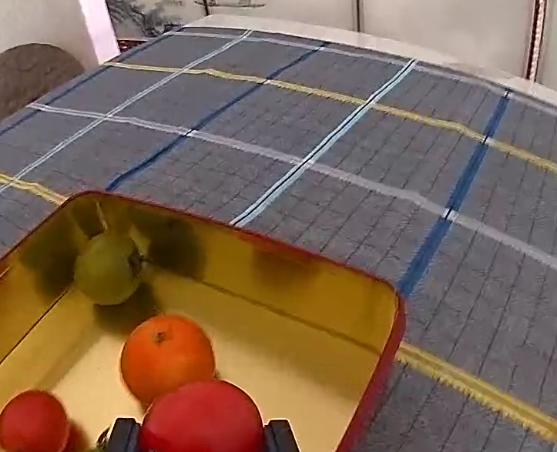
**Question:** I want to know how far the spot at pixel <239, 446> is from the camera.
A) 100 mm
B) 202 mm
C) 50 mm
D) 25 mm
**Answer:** A

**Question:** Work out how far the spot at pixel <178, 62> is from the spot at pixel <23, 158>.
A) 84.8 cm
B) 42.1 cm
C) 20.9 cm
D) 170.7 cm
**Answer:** C

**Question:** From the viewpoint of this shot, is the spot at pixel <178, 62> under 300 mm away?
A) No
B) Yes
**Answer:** A

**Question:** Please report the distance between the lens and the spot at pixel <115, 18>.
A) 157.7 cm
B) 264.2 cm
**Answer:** A

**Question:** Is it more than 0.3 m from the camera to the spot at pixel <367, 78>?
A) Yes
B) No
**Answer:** A

